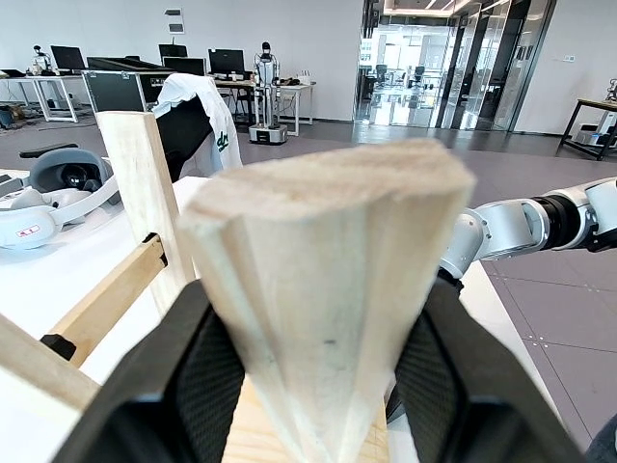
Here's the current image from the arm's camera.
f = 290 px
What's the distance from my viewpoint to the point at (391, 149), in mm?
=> Around 64 millimetres.
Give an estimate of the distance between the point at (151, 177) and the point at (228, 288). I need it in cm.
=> 18.1 centimetres
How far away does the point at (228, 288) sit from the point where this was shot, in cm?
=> Approximately 6.2 centimetres.
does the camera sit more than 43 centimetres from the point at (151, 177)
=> No.
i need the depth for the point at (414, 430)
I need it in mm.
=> It's 71 millimetres away.
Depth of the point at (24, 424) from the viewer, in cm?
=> Roughly 24.9 centimetres from the viewpoint.
